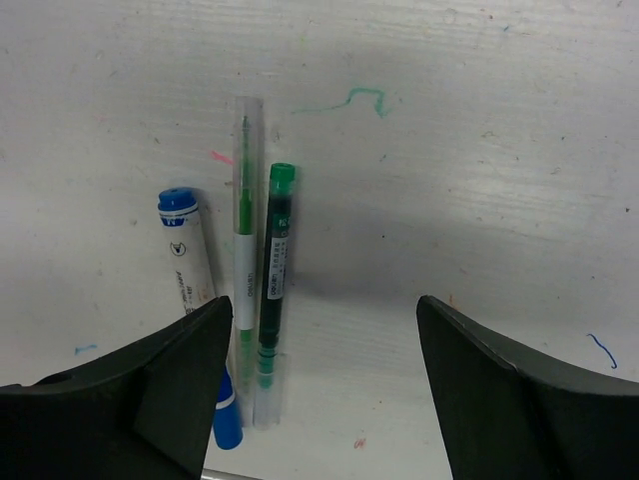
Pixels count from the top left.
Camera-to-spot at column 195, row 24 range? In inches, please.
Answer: 5.4 inches
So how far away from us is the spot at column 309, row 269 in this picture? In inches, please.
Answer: 6.8 inches
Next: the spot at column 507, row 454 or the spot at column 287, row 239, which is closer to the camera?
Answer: the spot at column 507, row 454
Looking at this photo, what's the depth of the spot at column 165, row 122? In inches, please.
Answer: 6.0 inches
